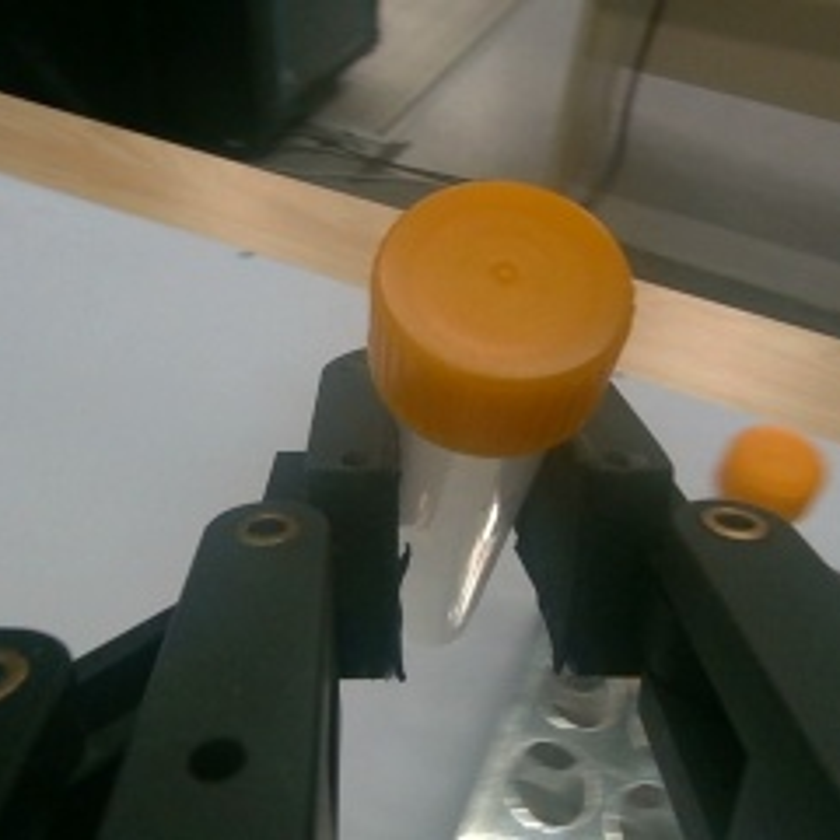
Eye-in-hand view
Question: Does the orange cap at (x=502, y=288) measure less than 0.4 inches from side to side? (yes/no)
Answer: No

